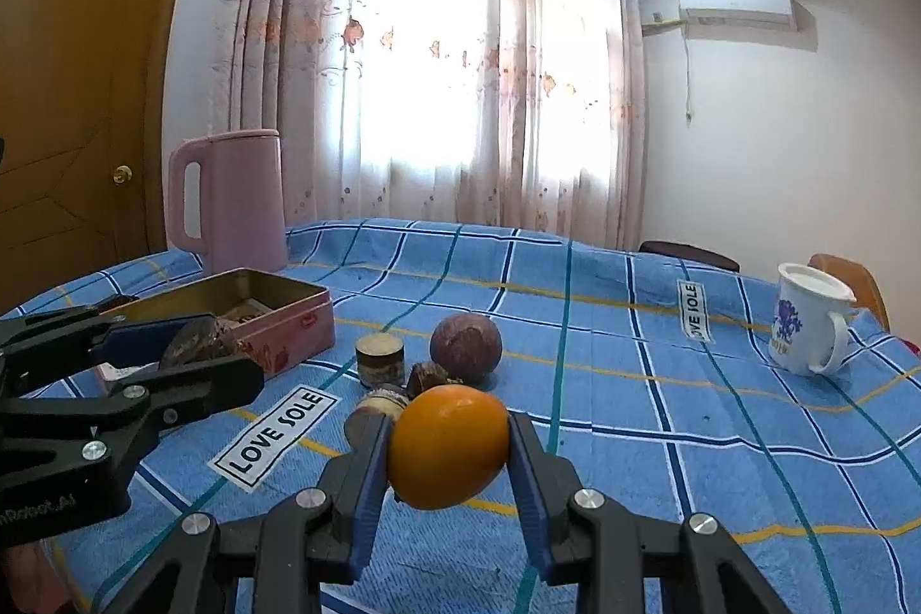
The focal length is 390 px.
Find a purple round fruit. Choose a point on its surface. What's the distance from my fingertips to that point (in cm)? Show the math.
Where the fingertips would meet: pixel (448, 430), depth ~ 12.9 cm
Purple round fruit: pixel (467, 339), depth ~ 25.6 cm
Forward = object depth - fingertip depth = 25.6 - 12.9 = 12.7 cm
Right of the fingertips ~ 1.3 cm
Down from the fingertips ~ -2.5 cm
Distance = sqrt(forward**2 + right**2 + down**2) = sqrt(12.7**2 + 1.3**2 + (-2.5)**2) = 13.0 cm
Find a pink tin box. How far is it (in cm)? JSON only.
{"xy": [283, 319], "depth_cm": 27.3}
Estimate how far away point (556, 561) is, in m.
0.065
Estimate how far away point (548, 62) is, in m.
1.506
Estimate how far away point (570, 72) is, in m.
1.619
